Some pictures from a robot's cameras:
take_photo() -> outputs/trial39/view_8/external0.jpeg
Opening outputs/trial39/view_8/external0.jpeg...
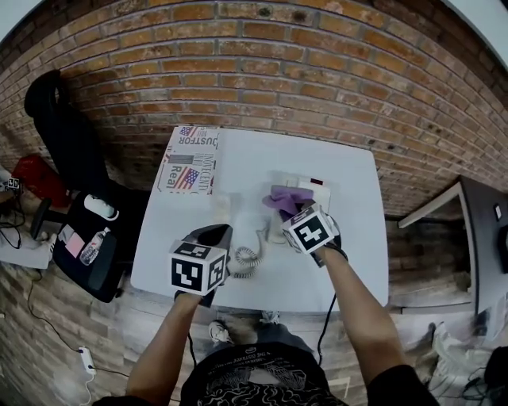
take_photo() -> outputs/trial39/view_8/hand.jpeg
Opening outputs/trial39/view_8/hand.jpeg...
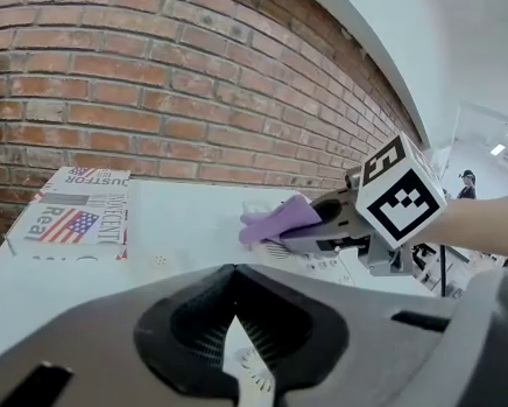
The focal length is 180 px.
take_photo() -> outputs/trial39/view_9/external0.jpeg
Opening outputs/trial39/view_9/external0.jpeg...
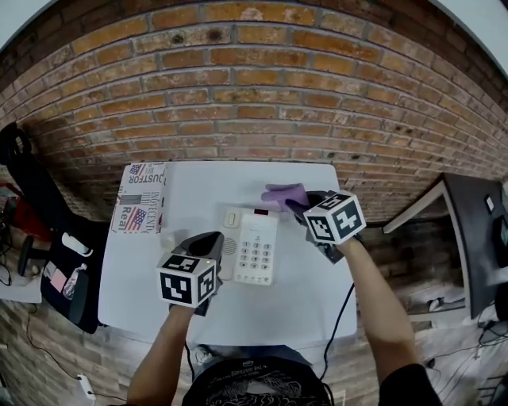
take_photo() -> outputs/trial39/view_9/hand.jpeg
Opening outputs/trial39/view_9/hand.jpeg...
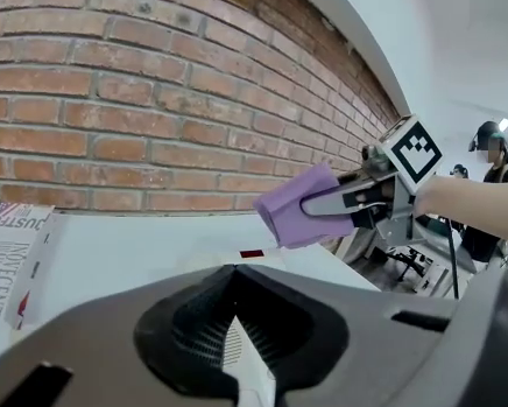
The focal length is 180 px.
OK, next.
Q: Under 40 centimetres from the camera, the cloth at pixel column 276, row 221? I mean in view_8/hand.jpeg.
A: yes
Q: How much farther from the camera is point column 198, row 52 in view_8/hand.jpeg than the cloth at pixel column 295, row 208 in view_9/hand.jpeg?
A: 6.9 centimetres
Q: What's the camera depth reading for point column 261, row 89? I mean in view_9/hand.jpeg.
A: 40.5 centimetres
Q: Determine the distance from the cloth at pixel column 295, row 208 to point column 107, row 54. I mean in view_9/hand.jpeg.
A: 43.7 centimetres
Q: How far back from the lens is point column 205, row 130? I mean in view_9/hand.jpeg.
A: 37.4 centimetres
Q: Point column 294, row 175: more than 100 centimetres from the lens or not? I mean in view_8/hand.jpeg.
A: no
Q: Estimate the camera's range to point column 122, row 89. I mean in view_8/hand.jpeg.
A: 28.7 centimetres
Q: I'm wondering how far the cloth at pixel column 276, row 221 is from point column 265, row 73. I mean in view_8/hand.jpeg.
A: 45.6 centimetres
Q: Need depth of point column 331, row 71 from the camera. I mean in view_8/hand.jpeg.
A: 55.7 centimetres
